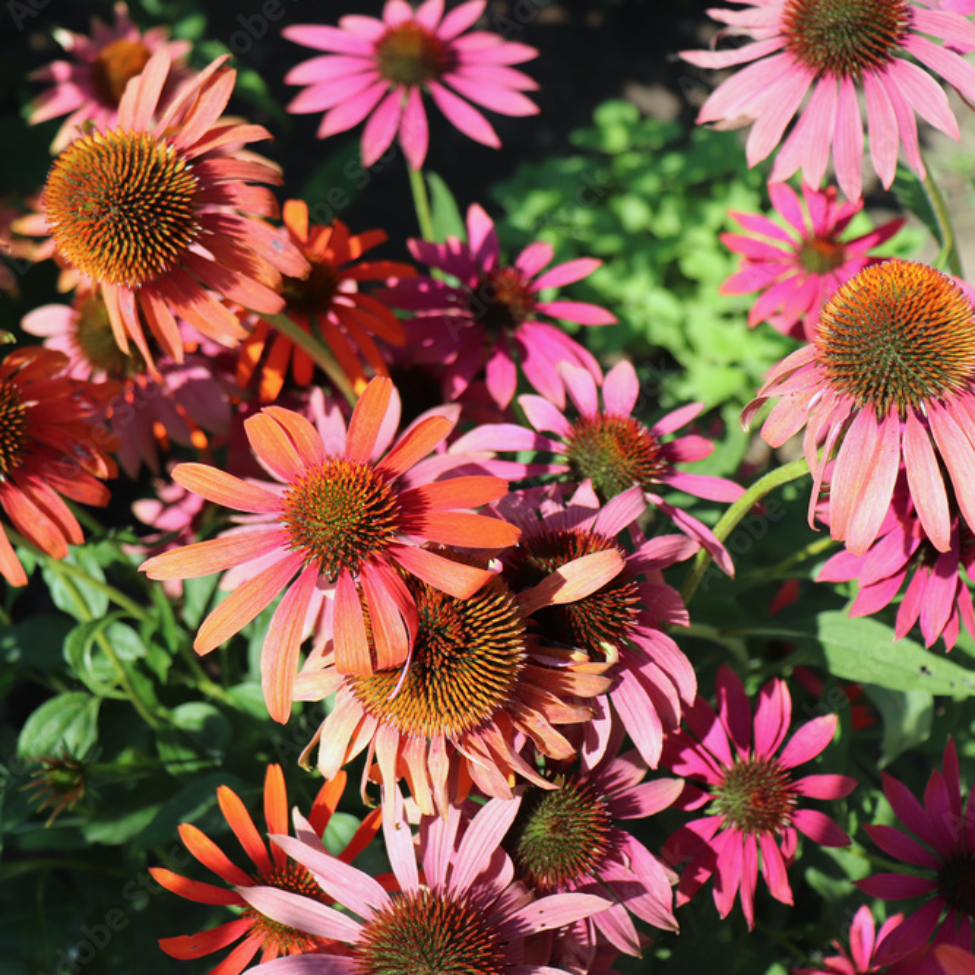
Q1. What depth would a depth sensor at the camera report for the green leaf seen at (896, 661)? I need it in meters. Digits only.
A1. 0.333

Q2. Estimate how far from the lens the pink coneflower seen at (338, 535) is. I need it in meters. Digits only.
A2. 0.263

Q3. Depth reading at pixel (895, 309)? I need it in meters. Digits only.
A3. 0.266

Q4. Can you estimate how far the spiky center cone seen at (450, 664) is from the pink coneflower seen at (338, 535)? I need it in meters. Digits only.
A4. 0.035

